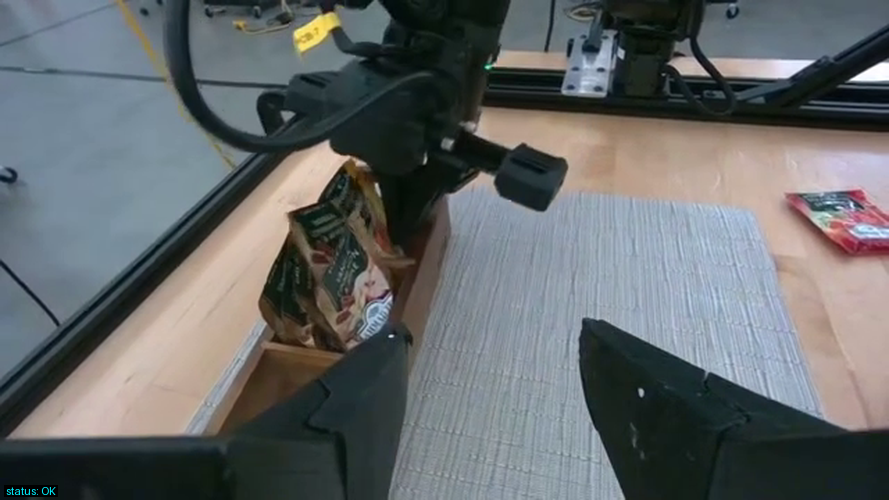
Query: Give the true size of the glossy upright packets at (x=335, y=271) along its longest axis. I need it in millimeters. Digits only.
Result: 107
